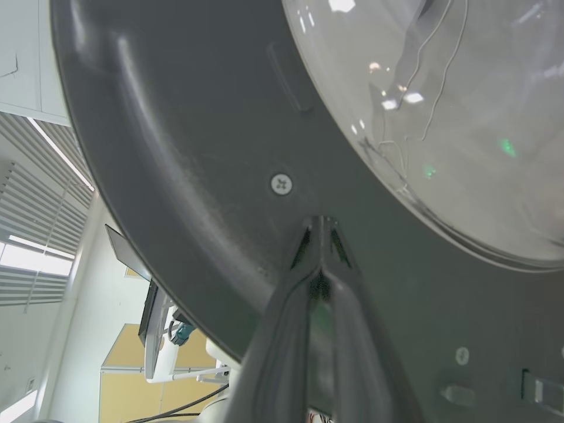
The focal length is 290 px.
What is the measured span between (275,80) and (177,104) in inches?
1.79

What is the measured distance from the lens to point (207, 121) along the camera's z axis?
13.1 centimetres

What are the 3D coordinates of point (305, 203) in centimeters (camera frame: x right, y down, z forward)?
(1.1, -0.4, 13.4)

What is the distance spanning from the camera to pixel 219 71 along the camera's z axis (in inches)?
5.29

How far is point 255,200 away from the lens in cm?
13.1

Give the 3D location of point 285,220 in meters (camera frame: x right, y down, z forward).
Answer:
(0.001, 0.004, 0.132)

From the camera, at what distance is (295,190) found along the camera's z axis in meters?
0.135

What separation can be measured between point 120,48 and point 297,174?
3.55 inches

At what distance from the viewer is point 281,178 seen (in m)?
0.134

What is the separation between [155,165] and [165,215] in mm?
21

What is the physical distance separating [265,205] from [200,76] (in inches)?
2.53

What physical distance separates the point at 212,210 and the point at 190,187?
0.042 ft

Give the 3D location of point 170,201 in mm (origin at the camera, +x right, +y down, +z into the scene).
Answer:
(-46, -4, 125)

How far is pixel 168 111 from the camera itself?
0.128 meters

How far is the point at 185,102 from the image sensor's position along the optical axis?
0.130 meters

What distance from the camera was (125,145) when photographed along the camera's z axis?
0.409ft

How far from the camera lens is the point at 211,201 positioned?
12.7 centimetres
